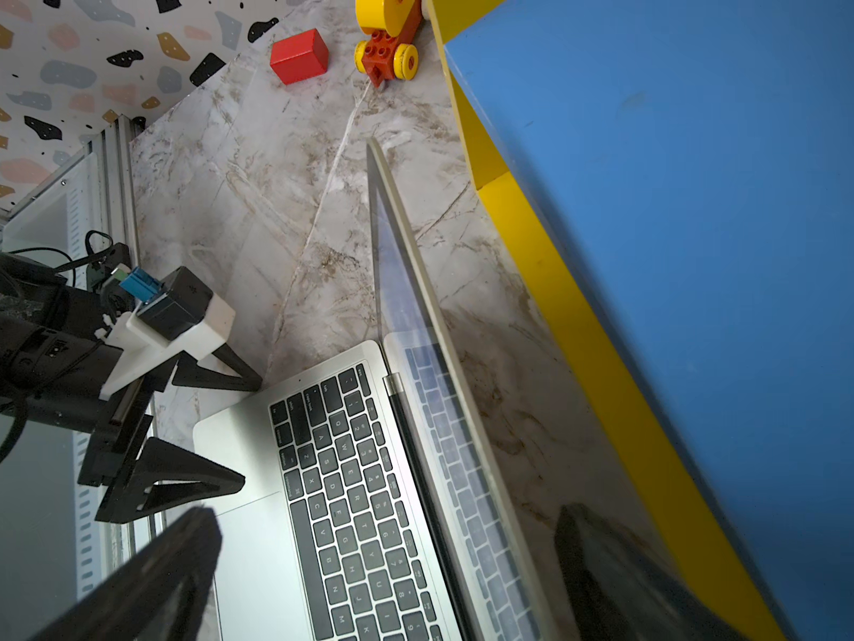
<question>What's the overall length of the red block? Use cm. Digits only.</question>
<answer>6.6</answer>
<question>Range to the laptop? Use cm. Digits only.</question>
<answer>27.6</answer>
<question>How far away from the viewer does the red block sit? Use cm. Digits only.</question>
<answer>38.9</answer>
